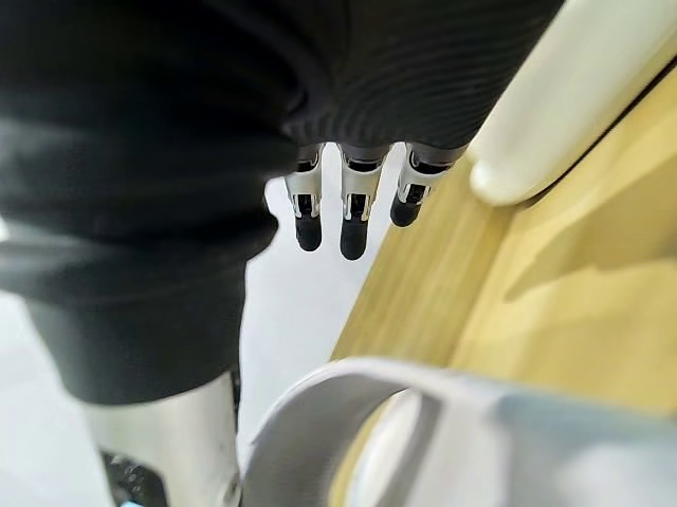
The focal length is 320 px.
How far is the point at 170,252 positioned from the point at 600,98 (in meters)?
0.21

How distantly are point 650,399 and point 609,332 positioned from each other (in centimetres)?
3.0

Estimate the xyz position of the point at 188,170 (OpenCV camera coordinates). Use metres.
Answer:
(-0.018, -0.013, 0.043)

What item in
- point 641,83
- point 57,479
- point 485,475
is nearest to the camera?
point 485,475

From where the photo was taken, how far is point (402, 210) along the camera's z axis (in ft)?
0.48

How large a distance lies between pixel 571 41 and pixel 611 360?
0.454 feet

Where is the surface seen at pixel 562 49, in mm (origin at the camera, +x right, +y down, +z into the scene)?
(108, -100, 146)

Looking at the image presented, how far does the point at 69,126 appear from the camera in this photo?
0.115 ft

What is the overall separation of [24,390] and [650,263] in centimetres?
50.1

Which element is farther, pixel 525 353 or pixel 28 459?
pixel 28 459

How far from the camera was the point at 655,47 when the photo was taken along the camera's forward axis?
13.0 centimetres

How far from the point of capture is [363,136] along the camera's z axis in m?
0.07

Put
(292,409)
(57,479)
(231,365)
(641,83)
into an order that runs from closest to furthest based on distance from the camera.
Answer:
1. (231,365)
2. (292,409)
3. (641,83)
4. (57,479)

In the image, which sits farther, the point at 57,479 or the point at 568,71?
the point at 57,479

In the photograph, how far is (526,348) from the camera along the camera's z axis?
151mm

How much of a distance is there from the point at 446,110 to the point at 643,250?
102mm

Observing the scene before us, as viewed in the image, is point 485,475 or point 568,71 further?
point 568,71

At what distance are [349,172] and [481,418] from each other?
9.7cm

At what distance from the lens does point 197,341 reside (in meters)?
0.06

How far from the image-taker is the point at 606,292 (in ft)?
0.40

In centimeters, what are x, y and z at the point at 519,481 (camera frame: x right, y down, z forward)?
(4.9, 5.5, 8.1)

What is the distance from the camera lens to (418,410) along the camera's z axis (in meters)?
0.17

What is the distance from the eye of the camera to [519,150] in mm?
197
